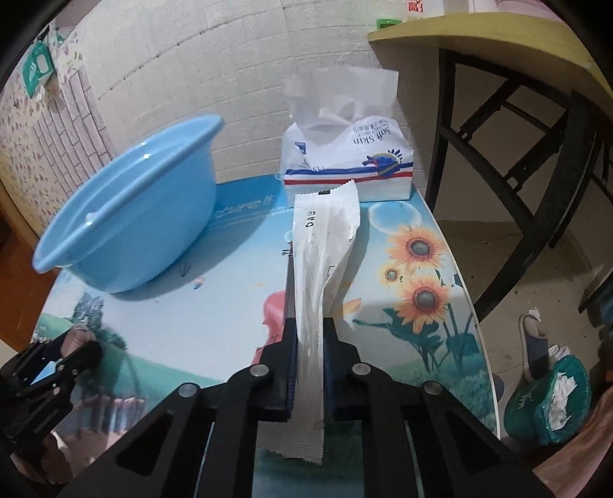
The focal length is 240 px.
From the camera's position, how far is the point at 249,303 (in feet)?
0.521

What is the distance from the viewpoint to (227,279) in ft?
0.579

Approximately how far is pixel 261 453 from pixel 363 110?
270 mm

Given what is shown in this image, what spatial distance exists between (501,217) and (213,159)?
1.152 metres

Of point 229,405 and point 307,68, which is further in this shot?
point 307,68

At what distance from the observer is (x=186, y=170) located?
0.505 ft

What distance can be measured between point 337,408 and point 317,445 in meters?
0.041

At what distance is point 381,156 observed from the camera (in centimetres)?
18.2

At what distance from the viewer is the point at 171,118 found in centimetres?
53.3

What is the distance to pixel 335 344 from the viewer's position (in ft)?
0.312

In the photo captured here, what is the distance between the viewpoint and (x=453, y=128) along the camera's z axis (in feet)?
1.557

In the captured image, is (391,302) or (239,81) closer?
(391,302)

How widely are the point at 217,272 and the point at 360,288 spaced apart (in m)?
0.113

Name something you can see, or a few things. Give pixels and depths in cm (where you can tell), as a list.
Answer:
- long white sachet (324,261): 13.3 cm
- slipper (535,341)
- tissue pack (347,161): 18.8 cm
- basin (130,226): 12.9 cm
- green bin (548,402)

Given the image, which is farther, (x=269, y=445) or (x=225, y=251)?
(x=225, y=251)

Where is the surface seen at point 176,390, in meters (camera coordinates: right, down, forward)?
(-0.044, 0.043, 0.062)

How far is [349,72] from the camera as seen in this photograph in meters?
0.148

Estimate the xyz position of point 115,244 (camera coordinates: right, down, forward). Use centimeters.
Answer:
(-13.8, -1.3, 12.7)
